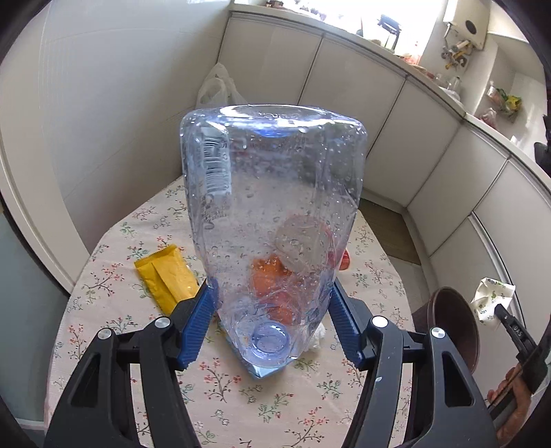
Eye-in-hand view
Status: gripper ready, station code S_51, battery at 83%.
Query: Who's farther from the camera here, the yellow packet at column 165, row 275 or the point at column 432, row 232?
Result: The point at column 432, row 232.
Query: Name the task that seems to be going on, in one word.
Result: Tidying
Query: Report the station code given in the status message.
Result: S_51
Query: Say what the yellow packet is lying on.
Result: The floral-patterned surface
Query: Need depth of the point at column 172, row 150 from the camera. A rough figure will do. Don't use digits.
Result: Sixty-eight centimetres.
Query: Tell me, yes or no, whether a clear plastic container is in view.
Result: Yes, a clear plastic container is in view.
